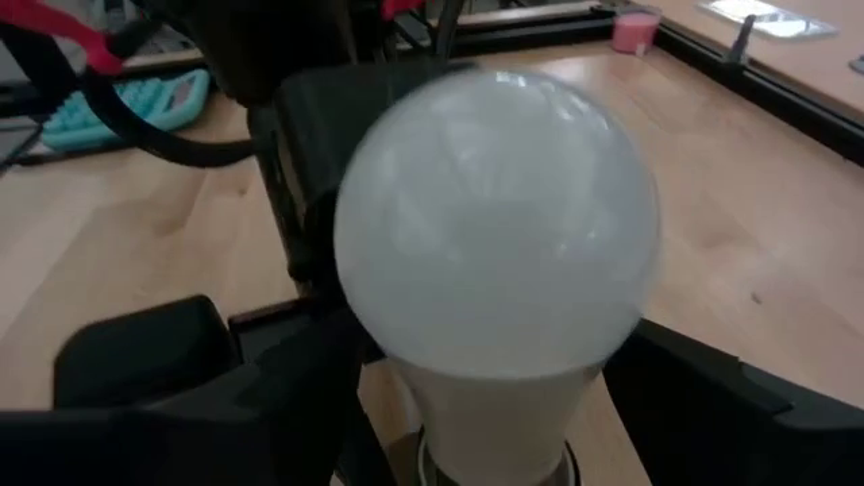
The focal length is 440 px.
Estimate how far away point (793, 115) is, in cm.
37.7
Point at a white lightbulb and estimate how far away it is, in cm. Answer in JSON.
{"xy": [496, 208], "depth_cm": 6.4}
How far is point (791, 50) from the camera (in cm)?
50.2
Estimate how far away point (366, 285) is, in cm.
7.1
